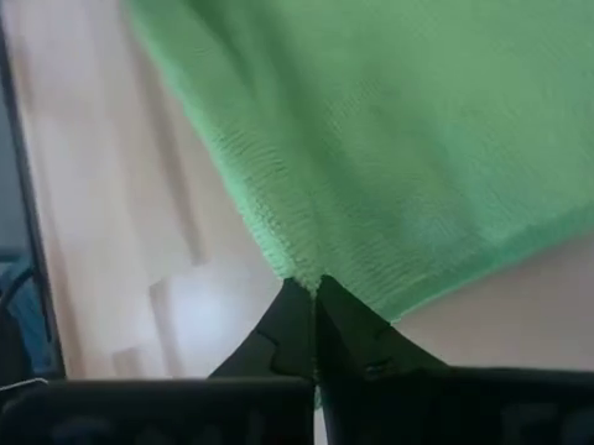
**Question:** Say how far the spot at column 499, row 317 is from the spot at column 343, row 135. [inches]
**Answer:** Approximately 2.8 in.

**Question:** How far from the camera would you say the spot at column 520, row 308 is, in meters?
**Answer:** 0.115 m.

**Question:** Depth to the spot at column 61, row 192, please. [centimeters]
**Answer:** 24.4 cm, roughly.

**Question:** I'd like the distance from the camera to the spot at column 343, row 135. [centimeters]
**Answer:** I'd say 13.2 cm.

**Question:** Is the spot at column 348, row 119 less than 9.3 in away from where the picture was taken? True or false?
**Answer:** true

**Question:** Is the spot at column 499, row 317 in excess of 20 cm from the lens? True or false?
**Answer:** false

